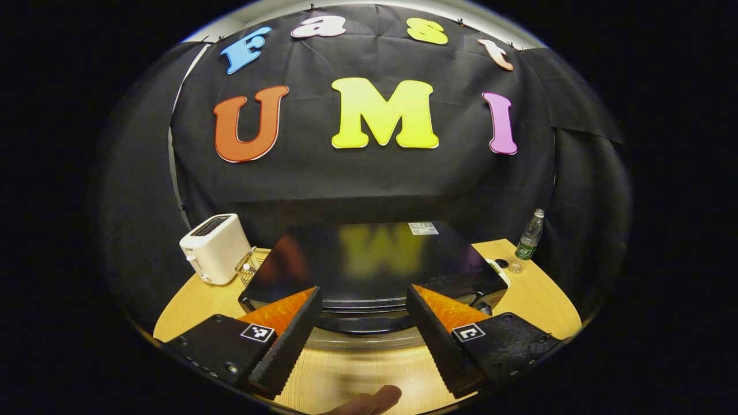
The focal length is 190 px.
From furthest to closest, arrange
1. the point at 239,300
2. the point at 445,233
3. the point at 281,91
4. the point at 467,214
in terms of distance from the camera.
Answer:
1. the point at 467,214
2. the point at 281,91
3. the point at 445,233
4. the point at 239,300

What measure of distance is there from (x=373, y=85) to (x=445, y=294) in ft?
1.993

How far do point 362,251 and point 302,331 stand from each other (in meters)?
0.159

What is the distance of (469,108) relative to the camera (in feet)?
1.492

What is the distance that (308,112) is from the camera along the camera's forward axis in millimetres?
452

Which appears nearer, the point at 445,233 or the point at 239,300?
the point at 239,300

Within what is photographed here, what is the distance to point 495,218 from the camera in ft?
1.898

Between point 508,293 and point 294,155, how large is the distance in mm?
708

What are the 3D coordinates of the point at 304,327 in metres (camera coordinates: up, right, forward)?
(-0.084, -0.039, 0.090)

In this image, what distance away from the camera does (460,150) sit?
501mm

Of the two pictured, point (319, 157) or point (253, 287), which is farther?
point (319, 157)

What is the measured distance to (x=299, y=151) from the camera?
0.479m

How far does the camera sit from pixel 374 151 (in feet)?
1.621

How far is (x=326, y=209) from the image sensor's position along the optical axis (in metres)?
0.524

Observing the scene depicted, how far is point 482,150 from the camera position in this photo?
49.6cm

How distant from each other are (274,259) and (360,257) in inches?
4.56

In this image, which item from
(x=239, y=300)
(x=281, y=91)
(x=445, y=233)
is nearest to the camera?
(x=239, y=300)

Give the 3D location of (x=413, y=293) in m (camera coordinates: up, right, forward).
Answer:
(-0.071, 0.035, 0.124)

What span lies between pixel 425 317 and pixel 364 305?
0.239 ft

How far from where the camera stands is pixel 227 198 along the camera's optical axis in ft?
1.636

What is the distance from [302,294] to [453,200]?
0.547 m

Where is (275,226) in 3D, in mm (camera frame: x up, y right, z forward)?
(-57, -287, 534)

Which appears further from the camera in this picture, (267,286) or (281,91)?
(281,91)
